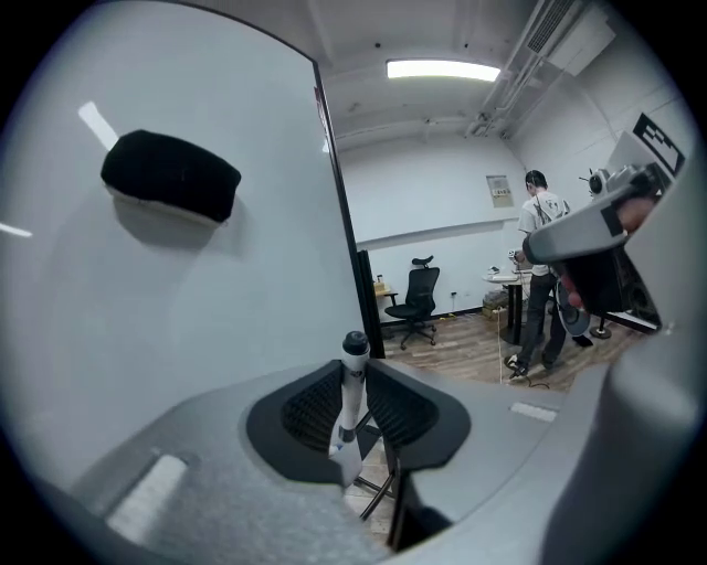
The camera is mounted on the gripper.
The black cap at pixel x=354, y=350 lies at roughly 10.9 centimeters from the camera.
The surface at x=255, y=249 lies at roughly 16.0 centimeters from the camera.
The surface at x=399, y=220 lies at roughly 248.5 centimeters from the camera.
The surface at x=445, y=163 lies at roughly 220.2 centimeters from the camera.
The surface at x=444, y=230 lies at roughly 238.5 centimeters from the camera.
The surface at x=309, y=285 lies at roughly 21.5 centimeters from the camera.
